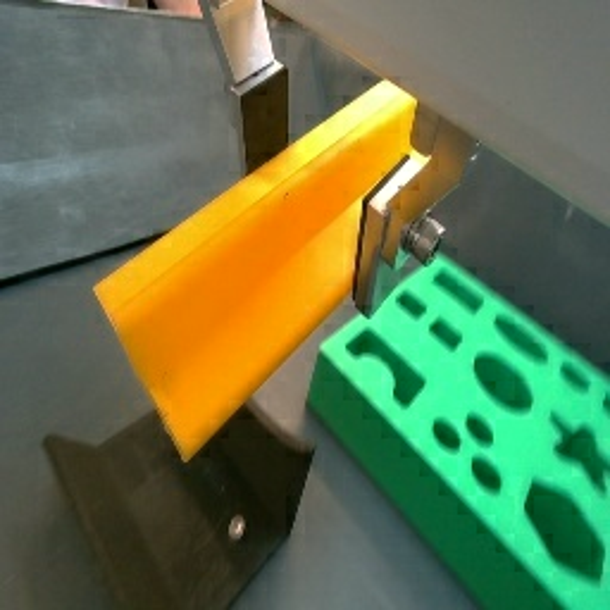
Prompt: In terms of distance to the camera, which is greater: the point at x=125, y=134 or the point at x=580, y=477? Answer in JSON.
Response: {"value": "point at x=125, y=134"}

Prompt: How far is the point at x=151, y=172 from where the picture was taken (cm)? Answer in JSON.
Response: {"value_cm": 43.0}

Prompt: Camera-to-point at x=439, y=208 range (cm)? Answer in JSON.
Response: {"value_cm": 56.5}

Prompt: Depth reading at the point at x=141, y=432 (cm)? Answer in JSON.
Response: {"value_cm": 26.9}

